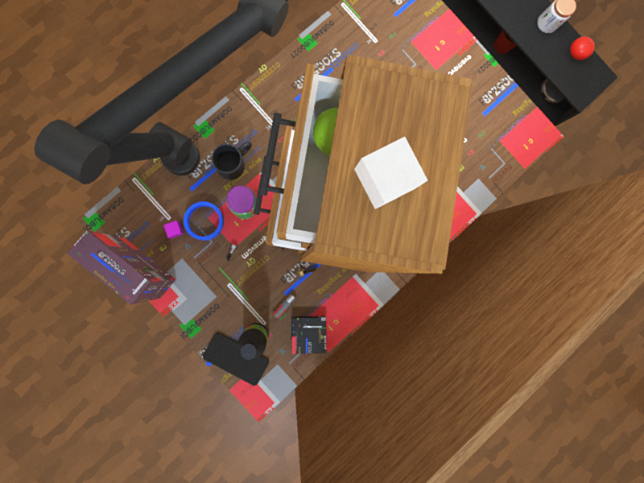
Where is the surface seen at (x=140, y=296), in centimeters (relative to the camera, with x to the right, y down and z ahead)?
(-36.1, 11.0, 91.6)

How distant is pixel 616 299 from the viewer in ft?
2.468

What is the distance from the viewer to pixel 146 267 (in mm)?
983

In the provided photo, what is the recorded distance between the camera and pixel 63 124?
66.3 cm

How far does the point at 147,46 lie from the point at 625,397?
2554 mm

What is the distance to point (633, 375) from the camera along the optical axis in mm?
2022

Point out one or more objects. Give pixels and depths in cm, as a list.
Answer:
- bottle (253, 340): 93.0 cm
- cube (173, 229): 108.6 cm
- box (121, 266): 89.5 cm

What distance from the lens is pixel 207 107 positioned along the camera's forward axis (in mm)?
1953

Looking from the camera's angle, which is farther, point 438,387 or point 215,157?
point 215,157

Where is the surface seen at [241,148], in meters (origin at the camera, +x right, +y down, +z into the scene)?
(-0.187, -0.217, 1.073)

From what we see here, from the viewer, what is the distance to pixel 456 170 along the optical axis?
23.79 inches

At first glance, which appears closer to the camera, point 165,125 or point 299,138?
point 299,138

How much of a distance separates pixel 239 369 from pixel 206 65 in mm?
684

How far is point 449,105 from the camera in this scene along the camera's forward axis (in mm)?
609

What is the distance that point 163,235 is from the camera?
3.657 feet

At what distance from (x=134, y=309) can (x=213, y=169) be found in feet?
3.299

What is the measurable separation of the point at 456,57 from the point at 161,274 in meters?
0.917

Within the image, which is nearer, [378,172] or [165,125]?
[378,172]
